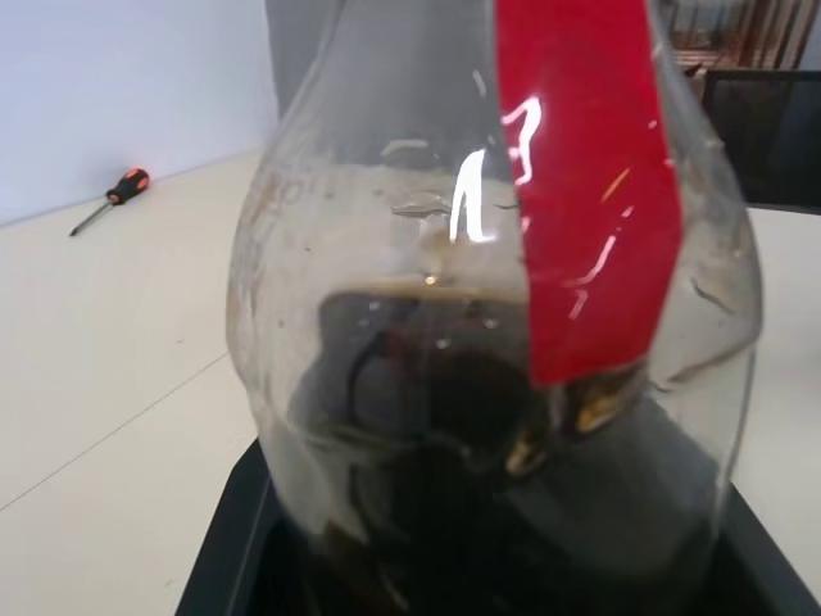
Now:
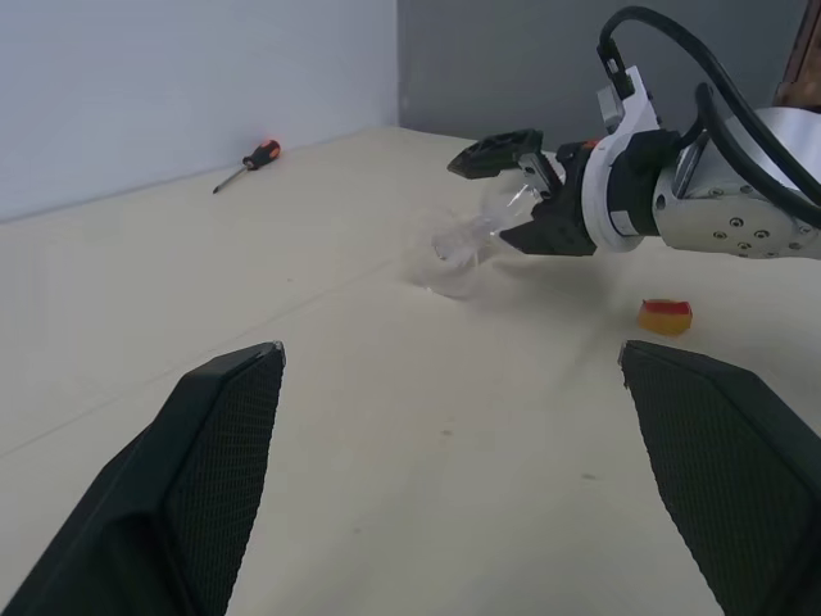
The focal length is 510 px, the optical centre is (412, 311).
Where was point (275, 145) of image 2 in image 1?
[142, 174]
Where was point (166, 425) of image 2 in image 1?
on the gripper
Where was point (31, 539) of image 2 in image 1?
out of view
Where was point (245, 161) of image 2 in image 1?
[109, 194]
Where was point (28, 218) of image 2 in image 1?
out of view
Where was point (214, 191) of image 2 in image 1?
[71, 234]
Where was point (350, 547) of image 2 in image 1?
out of view
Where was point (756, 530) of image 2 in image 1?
on the gripper
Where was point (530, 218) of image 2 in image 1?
moved
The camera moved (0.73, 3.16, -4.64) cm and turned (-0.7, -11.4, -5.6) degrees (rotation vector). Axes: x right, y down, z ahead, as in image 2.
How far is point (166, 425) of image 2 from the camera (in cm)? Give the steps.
Match in image 1: it moves with the camera, so can't triangulate
Depth by eye ≈ 6.7 cm
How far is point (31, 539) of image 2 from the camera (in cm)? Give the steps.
Match in image 1: out of view, so can't triangulate
Depth by eye ≈ 20.7 cm
